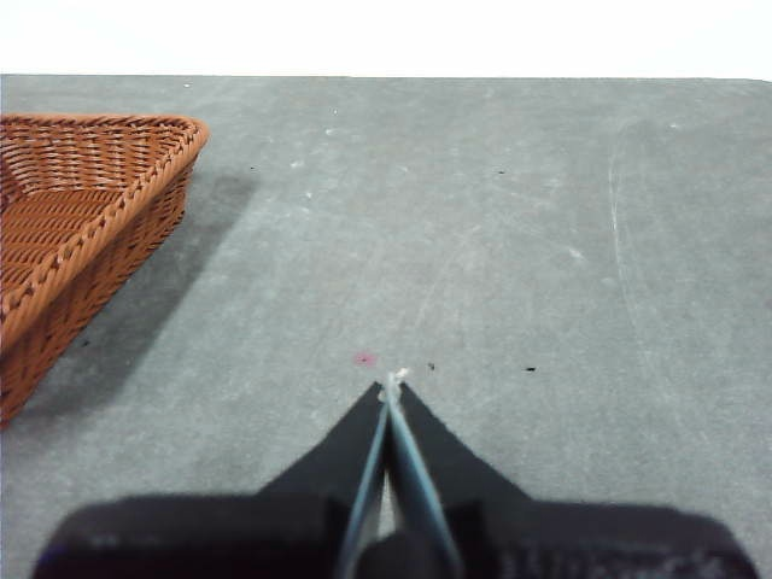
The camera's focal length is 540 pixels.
Can you tell how far the wicker basket @ [92, 186] is from the camera, in centimetres?
43.5 cm
Check whether the wicker basket @ [92, 186] lies right of the TCP.
no
